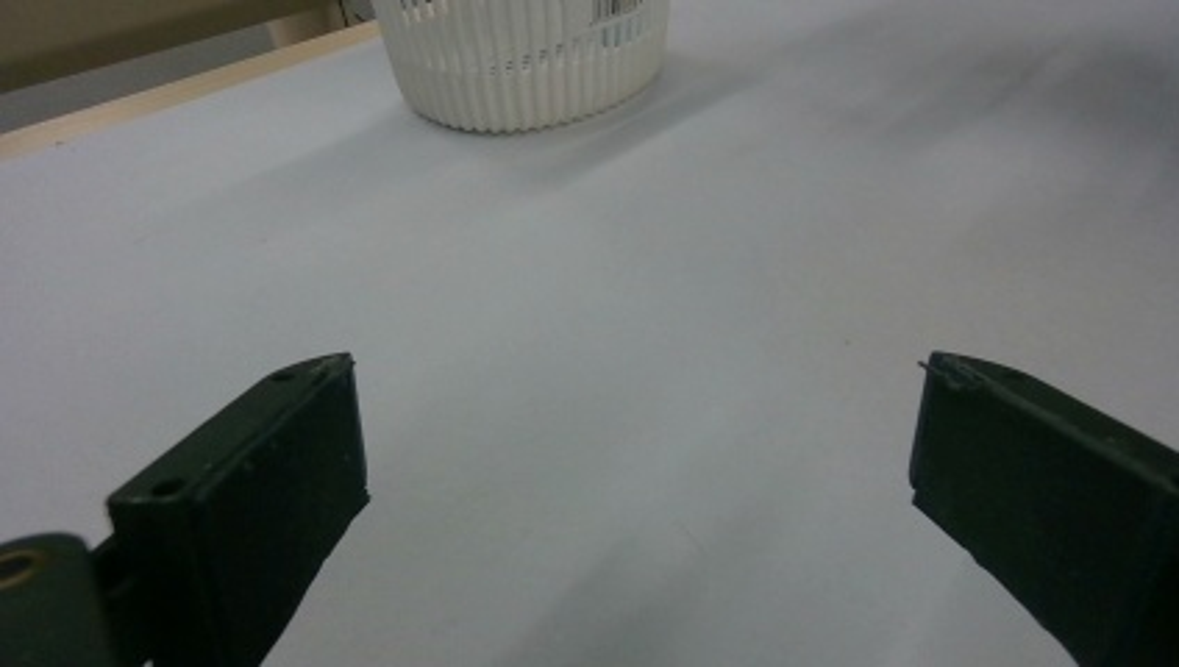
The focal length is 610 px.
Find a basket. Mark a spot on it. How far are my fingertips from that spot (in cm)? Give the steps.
Where the fingertips would meet: pixel (641, 373), depth ~ 11.4 cm
Basket: pixel (510, 65), depth ~ 27.1 cm
Ahead = object depth - fingertip depth = 27.1 - 11.4 = 15.7 cm
Right of the fingertips ~ -4.5 cm
Down from the fingertips ~ -12.9 cm
Distance = sqrt(ahead**2 + right**2 + down**2) = sqrt(15.7**2 + (-4.5)**2 + (-12.9)**2) = 20.8 cm
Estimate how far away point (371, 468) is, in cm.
17.0
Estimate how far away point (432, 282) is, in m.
0.225
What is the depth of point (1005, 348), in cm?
19.5
